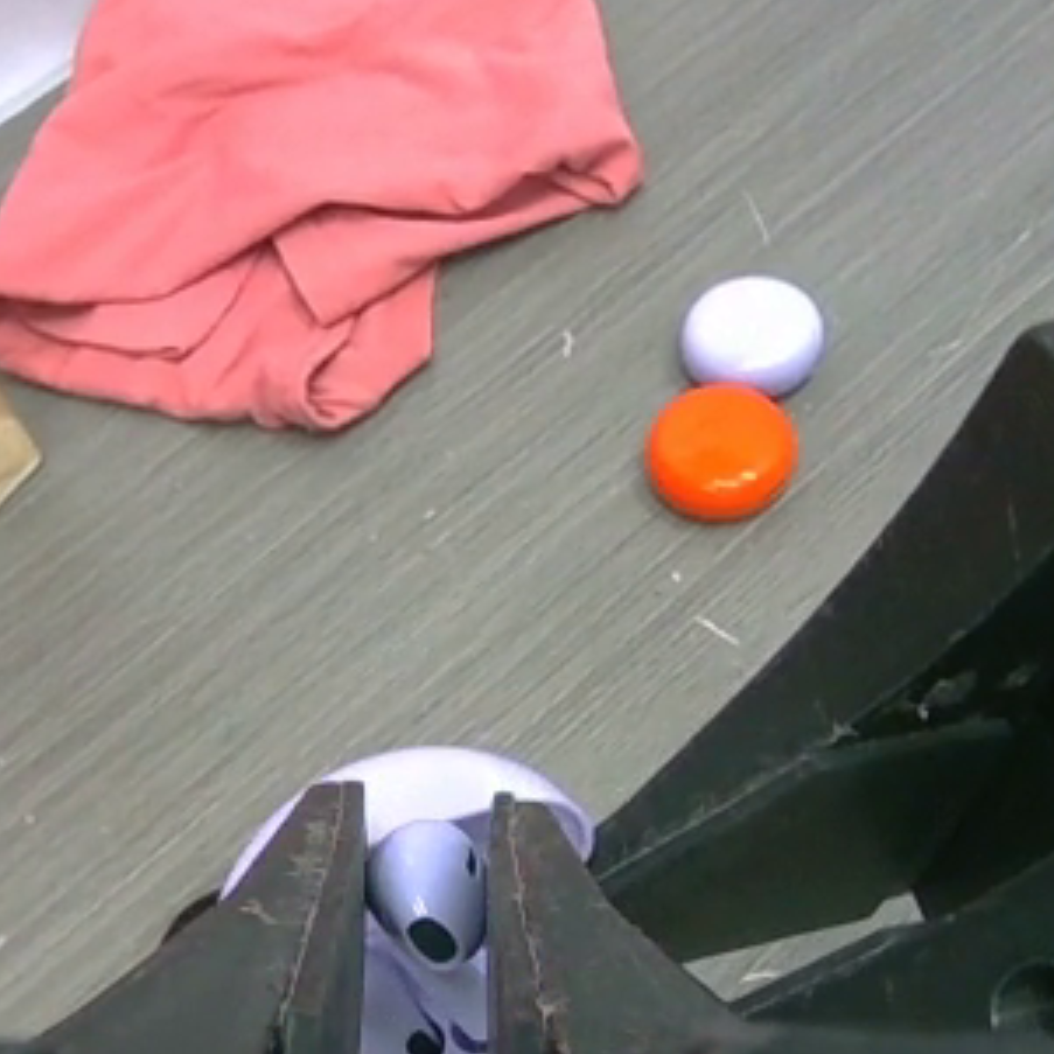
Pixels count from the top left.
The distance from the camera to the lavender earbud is 5.9 inches.
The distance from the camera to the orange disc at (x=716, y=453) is 17.8 inches.
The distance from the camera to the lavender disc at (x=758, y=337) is 18.6 inches.
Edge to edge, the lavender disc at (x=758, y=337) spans 1.9 inches.
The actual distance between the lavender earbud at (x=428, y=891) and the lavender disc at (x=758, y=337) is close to 14.5 inches.
